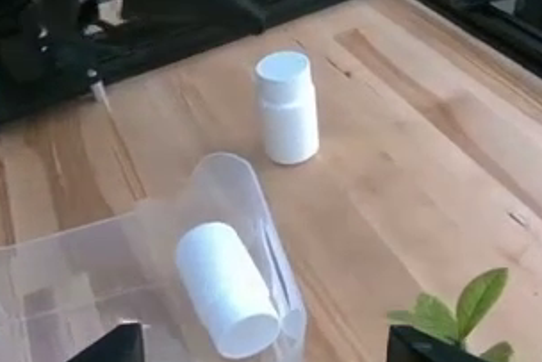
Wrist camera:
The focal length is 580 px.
Q: Let me know whether the smooth white plastic pill bottle exceeds 9 centimeters in width.
A: no
Q: Give me a length estimate for the smooth white plastic pill bottle. [cm] Tell me briefly.
A: 7.8 centimeters, roughly.
Q: Distance of the smooth white plastic pill bottle from the lens? [cm] Answer in a sentence.
A: Its depth is about 30.0 centimeters.
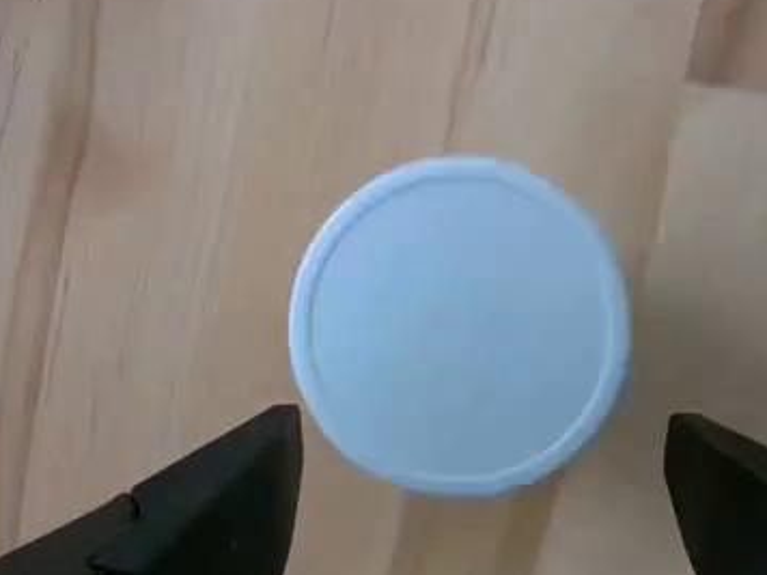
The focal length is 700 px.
Q: Let me know whether the white pill bottle exceeds 6.6 centimeters in width.
A: no
Q: Distance of the white pill bottle from the lens? [cm] Answer in a sentence.
A: Its depth is about 8.1 centimeters.
